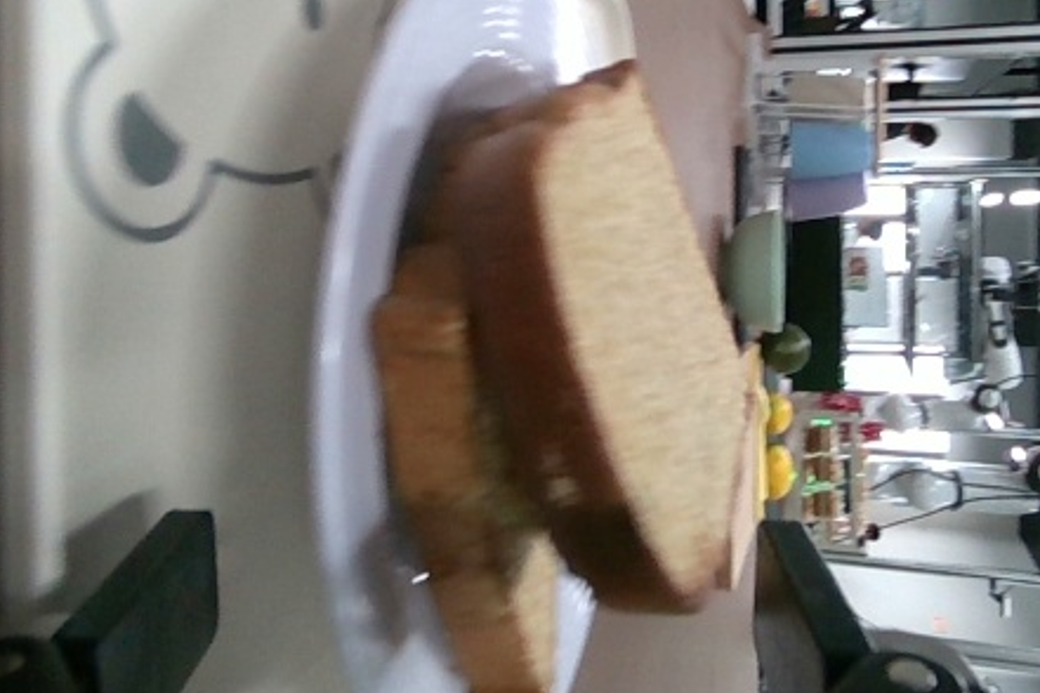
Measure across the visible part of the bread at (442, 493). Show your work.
True span: about 2.1 cm
Endpoints: (404, 506), (505, 472)
Span in pixels = sqrt((505 - 404)^2 + (506 - 472)^2) = 107 px
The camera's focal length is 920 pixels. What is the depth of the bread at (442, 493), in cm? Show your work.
Distance = focal length * true span / span in pixels = 920 * 2.1 / 107 = 18.1 cm
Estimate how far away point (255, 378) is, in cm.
18.6
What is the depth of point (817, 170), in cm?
122.3
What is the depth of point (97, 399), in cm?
14.4
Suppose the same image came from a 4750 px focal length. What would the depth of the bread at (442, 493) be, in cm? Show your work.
Distance = focal length * true span / span in pixels = 4750 * 2.1 / 107 = 93.2 cm
